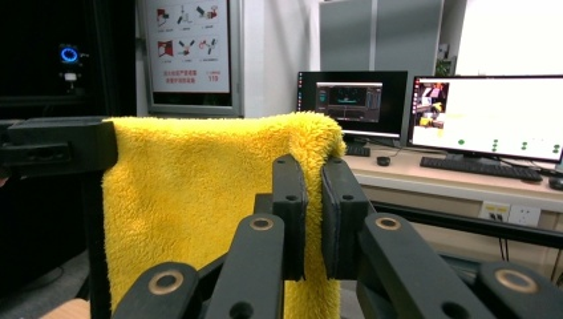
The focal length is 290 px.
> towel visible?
yes
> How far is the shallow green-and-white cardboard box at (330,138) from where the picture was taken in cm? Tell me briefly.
I can't answer that: there isn't a shallow green-and-white cardboard box in the photo.
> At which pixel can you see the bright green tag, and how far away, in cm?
The camera can't see the bright green tag from here.
